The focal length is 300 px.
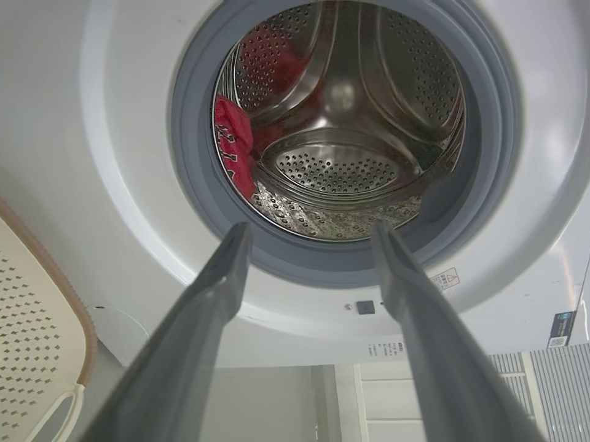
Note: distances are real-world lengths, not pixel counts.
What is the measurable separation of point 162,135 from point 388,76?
459mm

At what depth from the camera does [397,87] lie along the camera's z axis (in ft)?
1.941

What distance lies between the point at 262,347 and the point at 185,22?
41.6 cm

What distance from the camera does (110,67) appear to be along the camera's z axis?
29.5cm

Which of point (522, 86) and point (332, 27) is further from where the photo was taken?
point (332, 27)

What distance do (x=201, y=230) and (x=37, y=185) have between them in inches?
7.74

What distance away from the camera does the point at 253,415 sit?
1006 mm

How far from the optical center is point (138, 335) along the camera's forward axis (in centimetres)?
49.4

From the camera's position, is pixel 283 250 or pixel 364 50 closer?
pixel 283 250

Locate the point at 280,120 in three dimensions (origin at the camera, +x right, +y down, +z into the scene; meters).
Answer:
(-0.034, -0.229, 0.683)

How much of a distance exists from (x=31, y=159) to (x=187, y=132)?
190 millimetres

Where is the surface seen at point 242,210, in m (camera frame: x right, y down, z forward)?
(-0.072, -0.014, 0.418)

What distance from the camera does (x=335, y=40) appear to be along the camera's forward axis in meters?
0.574

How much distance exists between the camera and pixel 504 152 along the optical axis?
0.887 ft

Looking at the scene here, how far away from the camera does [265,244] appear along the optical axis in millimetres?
399

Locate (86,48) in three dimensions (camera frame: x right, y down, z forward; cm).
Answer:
(-19.0, -15.7, 27.5)

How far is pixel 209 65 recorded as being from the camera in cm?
28.2

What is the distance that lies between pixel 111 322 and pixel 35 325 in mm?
107

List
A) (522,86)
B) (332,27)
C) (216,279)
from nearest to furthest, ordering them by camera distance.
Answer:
(216,279) → (522,86) → (332,27)

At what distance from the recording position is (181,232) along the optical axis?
1.289 feet

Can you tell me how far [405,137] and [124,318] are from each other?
2.066 feet

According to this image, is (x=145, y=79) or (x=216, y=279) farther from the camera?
(x=145, y=79)

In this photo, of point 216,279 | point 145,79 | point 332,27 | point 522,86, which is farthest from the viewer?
point 332,27
